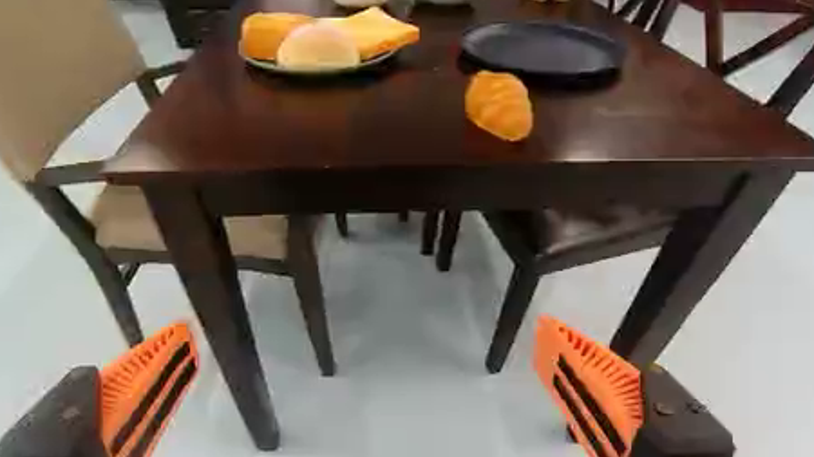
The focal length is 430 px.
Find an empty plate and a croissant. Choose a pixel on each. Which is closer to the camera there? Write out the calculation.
Empty plate: pixel (548, 51), depth ≈ 69.7 cm
Croissant: pixel (500, 105), depth ≈ 47.0 cm
Compare the depths: 47.0 < 69.7
Closer to the camera: croissant
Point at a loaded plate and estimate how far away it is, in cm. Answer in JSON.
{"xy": [310, 73], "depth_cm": 59.7}
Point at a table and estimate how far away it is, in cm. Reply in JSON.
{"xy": [268, 139], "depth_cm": 47.1}
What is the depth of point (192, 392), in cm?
102.4
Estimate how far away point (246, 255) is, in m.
0.751
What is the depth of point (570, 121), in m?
0.512
